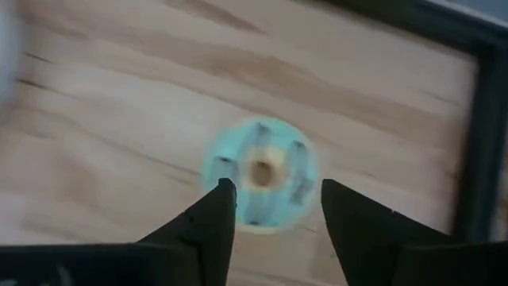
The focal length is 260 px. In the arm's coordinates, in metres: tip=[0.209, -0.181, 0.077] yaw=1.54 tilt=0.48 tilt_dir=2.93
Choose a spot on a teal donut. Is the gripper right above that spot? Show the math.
Teal donut: pixel (260, 172)
Going straight down, the gripper lands at: (262, 184)
Offset right in the picture ≈ 0.000 m
Offset up in the picture ≈ 0.007 m
Picture right, in the arm's axes = (cos(yaw), sin(yaw)) = (cos(1.54), sin(1.54)) = (0.031, 1.000)
Picture up, in the arm's axes = (-sin(yaw), cos(yaw)) = (-1.000, 0.031)
Move = offset right · picture right + offset up · picture up = 0.000 · (0.031, 1.000) + 0.007 · (-1.000, 0.031) = (-0.007, 0.000) m
Goal = tip + move = (0.209, -0.181) + (-0.007, 0.000) = (0.202, -0.181) m
Length of the move = √((-0.007)² + 0.000²) = 0.007 m
Lined up (within 0.02 m)? 0.007 < 0.02, so yes
